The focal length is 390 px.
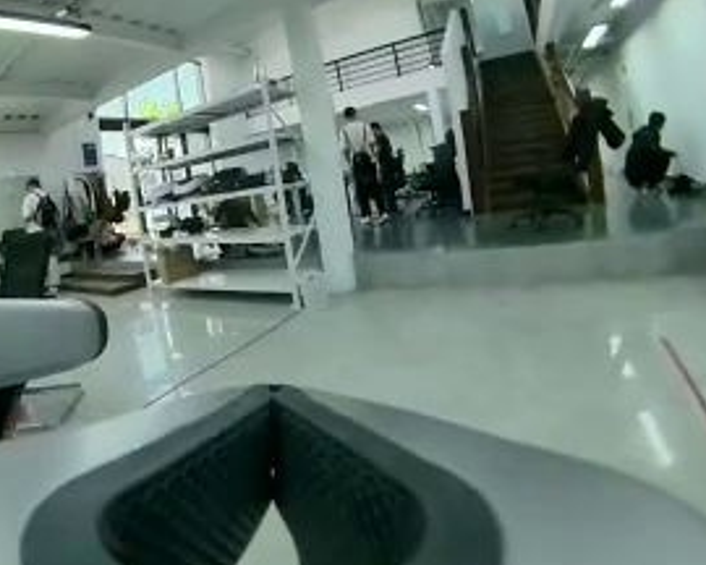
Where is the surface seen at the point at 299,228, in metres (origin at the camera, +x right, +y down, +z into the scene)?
(-0.439, -0.439, 3.238)

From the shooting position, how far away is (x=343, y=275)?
3.462 m

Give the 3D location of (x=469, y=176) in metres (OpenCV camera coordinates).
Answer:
(1.392, -1.201, 4.538)

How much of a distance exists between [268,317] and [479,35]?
8.184 meters

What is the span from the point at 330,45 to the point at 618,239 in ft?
25.679

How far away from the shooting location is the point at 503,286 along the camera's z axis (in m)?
3.000

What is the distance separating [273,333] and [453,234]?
200.3 cm

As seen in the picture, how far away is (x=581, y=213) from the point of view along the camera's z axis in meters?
3.713

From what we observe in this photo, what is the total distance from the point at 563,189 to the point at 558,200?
13.55 inches

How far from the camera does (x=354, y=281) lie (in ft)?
11.522

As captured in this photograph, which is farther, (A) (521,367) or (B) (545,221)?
(B) (545,221)

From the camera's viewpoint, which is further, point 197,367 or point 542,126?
point 542,126

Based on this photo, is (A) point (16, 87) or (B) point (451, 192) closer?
(A) point (16, 87)

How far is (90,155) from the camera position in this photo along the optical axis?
516.4 centimetres

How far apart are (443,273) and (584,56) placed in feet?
15.420

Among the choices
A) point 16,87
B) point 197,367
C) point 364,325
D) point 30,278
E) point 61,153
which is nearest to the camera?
point 30,278

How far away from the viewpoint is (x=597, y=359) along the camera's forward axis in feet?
5.880

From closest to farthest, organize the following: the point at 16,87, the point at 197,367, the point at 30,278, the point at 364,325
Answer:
the point at 30,278 → the point at 197,367 → the point at 364,325 → the point at 16,87

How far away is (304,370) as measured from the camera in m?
2.140

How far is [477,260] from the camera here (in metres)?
3.070

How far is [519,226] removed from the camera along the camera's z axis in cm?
366.9

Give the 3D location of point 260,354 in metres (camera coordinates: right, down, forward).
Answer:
(-0.554, 0.450, 2.392)

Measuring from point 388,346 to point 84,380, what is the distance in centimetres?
184.5
